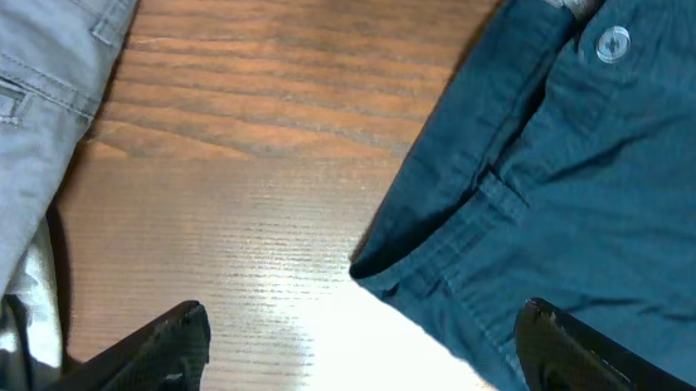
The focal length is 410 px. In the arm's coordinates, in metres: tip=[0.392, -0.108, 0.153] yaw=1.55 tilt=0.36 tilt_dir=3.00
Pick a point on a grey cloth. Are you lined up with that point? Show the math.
Grey cloth: at (45, 0)
Where the gripper would land: (350, 206)
Gap right in the picture ≈ -0.157 m
Gap up in the picture ≈ 0.112 m
Picture right, in the arm's axes = (cos(yaw), sin(yaw)) = (cos(1.55), sin(1.55)) = (0.021, 1.000)
Picture up, in the arm's axes = (-sin(yaw), cos(yaw)) = (-1.000, 0.021)
Move = gap right × picture right + gap up × picture up = -0.157 × (0.021, 1.000) + 0.112 × (-1.000, 0.021) = (-0.115, -0.155) m
New position = tip + move = (0.392, -0.108) + (-0.115, -0.155) = (0.277, -0.263) m
Length of the move = √((-0.115)² + (-0.155)²) = 0.193 m
Lined up (within 0.02 m)? 0.193 ≥ 0.02, so no
